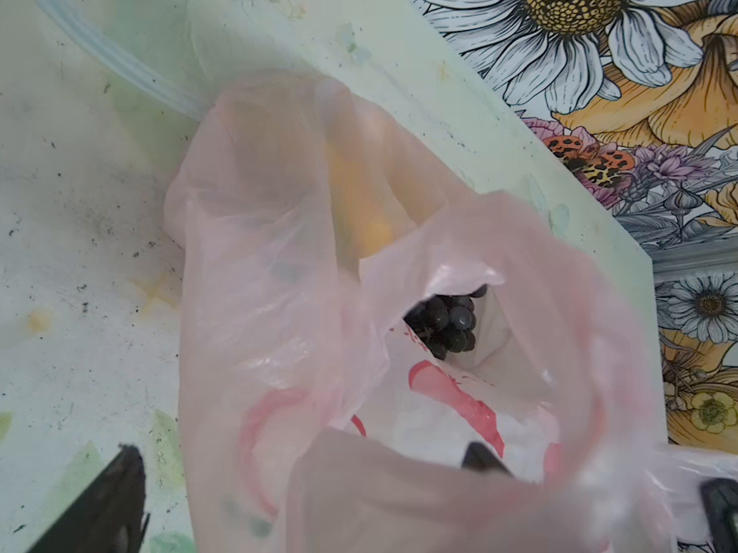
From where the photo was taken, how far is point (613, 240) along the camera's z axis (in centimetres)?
77.5

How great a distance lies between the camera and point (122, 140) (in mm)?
262

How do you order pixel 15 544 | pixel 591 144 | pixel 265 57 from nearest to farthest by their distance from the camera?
pixel 15 544 < pixel 265 57 < pixel 591 144

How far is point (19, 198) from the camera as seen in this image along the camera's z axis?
0.219 metres

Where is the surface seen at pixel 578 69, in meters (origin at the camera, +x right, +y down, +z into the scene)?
(0.262, -0.249, 0.574)

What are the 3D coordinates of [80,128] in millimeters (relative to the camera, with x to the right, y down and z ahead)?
(-183, -87, 245)

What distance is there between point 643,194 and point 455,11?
1.475 feet

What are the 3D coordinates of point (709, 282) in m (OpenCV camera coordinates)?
(0.586, 0.002, 0.866)

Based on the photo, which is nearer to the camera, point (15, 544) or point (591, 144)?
point (15, 544)

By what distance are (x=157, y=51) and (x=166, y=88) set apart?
28 millimetres

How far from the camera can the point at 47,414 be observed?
0.723 ft

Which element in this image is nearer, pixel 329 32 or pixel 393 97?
pixel 329 32

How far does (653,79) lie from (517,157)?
17.2 centimetres

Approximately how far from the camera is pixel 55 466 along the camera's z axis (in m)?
0.221

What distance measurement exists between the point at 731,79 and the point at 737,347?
0.434 m

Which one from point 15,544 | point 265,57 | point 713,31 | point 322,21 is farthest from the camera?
point 713,31

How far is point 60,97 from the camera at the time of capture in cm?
23.9

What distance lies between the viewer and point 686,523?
0.975ft

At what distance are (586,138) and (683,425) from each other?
47.7cm

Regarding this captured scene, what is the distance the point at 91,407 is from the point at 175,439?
0.053 metres

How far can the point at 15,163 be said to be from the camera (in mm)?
220

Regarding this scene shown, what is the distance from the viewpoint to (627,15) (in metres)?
0.503

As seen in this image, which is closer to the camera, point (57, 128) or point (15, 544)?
point (15, 544)
